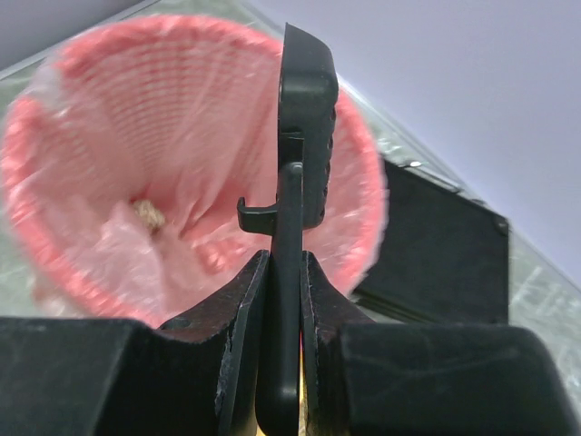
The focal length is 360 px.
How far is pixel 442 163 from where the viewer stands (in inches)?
24.61

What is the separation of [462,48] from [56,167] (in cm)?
50.1

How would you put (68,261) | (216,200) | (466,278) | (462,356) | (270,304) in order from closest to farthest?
(462,356)
(270,304)
(68,261)
(216,200)
(466,278)

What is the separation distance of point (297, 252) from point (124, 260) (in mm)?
124

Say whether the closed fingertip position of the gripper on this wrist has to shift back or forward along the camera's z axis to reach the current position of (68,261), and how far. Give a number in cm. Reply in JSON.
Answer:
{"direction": "forward", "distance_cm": 3.9}

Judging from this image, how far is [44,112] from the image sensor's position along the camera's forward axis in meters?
0.22

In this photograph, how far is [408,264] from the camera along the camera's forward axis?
0.46m

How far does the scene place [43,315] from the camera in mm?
359

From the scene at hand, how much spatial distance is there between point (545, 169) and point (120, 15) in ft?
2.25

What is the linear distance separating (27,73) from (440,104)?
0.58 metres

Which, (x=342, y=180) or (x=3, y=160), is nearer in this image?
(x=3, y=160)

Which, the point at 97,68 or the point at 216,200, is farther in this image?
the point at 216,200

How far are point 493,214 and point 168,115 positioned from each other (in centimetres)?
48.4

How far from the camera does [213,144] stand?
0.37 meters

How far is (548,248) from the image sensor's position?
0.62 m

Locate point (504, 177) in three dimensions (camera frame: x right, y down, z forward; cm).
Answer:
(33.8, -6.3, 58.1)

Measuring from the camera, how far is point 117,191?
32.7cm

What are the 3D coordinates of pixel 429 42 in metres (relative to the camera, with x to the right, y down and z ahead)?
(0.188, -0.248, 0.505)

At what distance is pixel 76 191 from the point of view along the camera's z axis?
9.73 inches

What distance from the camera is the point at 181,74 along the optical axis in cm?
31.2

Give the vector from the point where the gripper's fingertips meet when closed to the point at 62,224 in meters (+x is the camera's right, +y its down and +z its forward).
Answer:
(-0.131, -0.013, 0.055)

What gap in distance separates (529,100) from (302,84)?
46.3cm

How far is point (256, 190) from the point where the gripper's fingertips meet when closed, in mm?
264

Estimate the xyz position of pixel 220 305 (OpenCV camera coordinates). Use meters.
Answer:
(-0.020, 0.023, 0.090)

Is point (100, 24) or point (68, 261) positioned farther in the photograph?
point (100, 24)

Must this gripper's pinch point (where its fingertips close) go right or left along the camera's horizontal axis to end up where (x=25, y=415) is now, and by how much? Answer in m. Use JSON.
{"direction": "left", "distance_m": 0.018}

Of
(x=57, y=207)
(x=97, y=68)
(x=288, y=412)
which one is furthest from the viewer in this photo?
(x=97, y=68)
